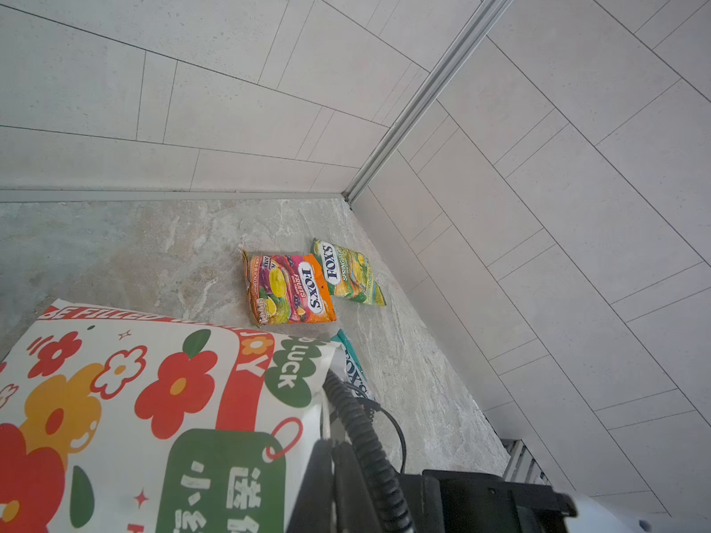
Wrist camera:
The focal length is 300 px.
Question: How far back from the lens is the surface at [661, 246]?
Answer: 0.552m

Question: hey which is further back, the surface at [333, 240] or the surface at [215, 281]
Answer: the surface at [333, 240]

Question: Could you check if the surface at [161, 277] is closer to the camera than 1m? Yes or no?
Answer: yes

